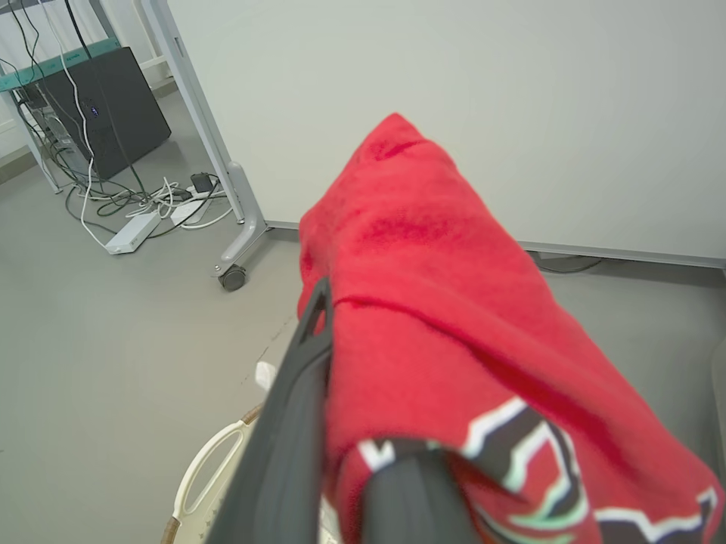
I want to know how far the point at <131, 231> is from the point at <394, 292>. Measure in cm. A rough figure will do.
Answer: 134
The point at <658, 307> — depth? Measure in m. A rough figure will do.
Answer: 0.65
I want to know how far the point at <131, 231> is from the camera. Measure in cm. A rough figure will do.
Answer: 117
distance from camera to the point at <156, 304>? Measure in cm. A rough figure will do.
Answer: 90
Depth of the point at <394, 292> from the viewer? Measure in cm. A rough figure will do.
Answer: 8
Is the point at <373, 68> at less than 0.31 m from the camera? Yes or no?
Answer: no
